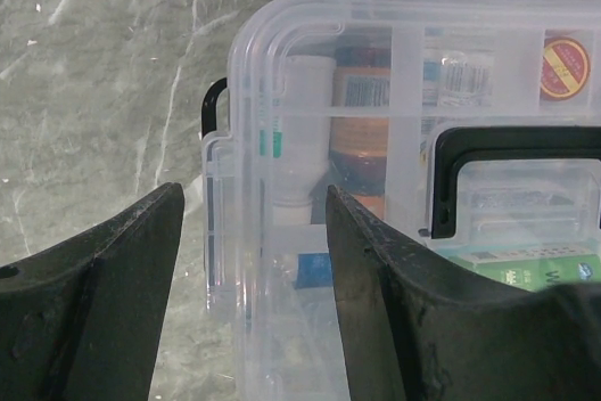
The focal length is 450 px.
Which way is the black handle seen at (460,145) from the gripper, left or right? right
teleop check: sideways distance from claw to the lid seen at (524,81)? right 8.8 centimeters
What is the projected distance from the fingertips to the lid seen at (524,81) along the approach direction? 3.7 centimeters
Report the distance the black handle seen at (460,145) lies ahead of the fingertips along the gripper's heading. 1.8 centimeters
